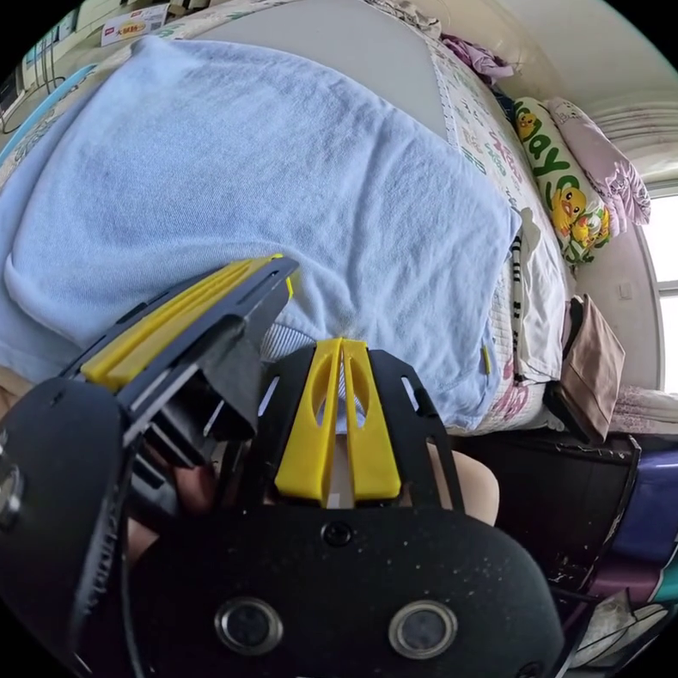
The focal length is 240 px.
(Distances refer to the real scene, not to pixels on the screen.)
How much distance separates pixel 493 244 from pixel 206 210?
1.522 ft

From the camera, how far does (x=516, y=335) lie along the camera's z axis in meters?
0.56

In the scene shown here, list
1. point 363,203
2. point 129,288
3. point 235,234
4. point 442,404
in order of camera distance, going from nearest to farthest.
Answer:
point 129,288, point 235,234, point 363,203, point 442,404

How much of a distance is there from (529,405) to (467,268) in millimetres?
577

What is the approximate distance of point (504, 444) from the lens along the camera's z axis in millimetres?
832

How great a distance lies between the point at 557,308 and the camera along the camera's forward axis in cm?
64.8

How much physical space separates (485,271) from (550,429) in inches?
36.71

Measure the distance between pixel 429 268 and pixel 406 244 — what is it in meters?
0.05

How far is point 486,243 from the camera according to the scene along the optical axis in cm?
38.0

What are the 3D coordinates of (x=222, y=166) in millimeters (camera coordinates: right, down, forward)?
(-112, -168, 187)

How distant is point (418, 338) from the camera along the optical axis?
0.33 m

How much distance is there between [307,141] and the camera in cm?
23.0

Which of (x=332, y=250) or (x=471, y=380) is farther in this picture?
(x=471, y=380)

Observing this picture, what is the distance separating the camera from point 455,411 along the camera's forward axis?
410 millimetres

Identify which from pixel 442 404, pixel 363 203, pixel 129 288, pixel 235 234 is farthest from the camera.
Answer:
pixel 442 404

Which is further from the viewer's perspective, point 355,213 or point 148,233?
point 355,213

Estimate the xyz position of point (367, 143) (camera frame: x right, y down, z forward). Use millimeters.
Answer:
(36, -259, 262)

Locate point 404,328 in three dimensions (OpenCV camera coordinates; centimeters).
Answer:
(8.5, -1.4, 31.1)

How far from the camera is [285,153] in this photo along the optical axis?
8.64 inches

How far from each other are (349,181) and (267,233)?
0.408ft

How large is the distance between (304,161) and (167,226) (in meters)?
0.16

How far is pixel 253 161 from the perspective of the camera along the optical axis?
0.666 feet

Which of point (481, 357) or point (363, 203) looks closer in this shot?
point (363, 203)
